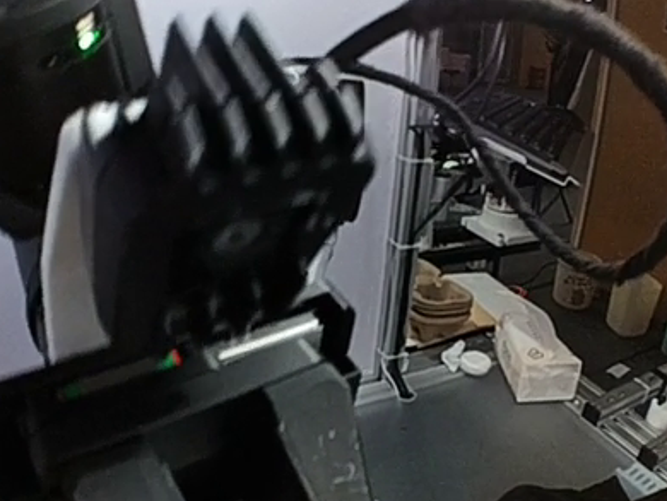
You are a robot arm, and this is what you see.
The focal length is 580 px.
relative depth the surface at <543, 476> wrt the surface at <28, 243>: 48 cm
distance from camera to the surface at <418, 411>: 76 cm
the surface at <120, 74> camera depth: 15 cm
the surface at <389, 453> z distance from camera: 68 cm
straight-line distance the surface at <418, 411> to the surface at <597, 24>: 73 cm
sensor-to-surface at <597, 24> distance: 9 cm
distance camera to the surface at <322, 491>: 11 cm
